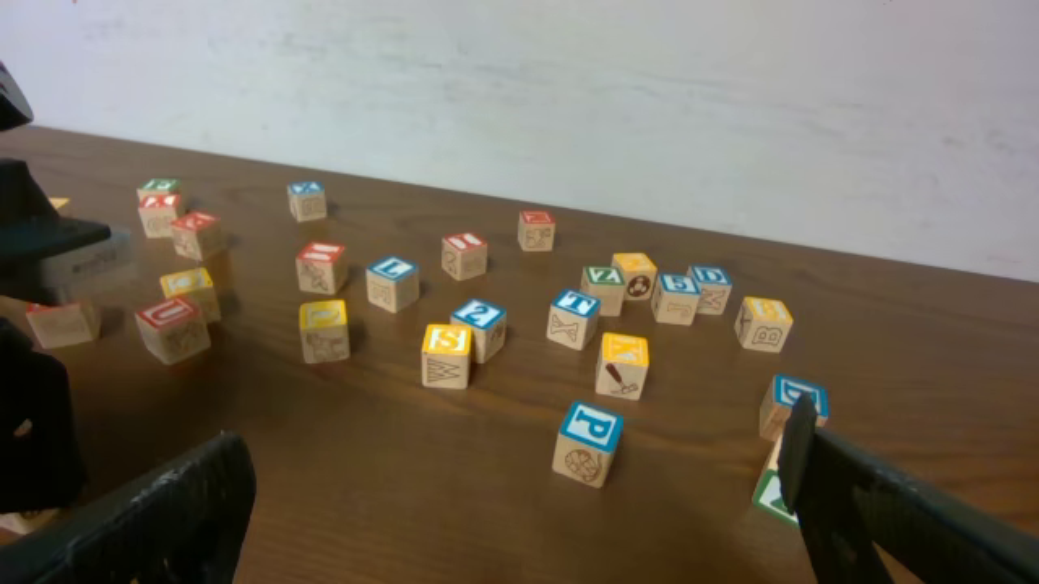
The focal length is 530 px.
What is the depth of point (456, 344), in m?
0.340
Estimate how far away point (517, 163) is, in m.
0.605
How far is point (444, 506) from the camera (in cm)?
27.6
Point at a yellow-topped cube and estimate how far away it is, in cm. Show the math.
Pixel: (322, 315)
Edge pixels: (322, 300), (326, 360)
Span in pixels = √((326 − 322)² + (360 − 300)²) = 60 px
Actual span ≈ 4.1 cm
Distance from the camera = focal length × actual span ÷ span in pixels = 530 × 4.1 ÷ 60 = 36.2 cm
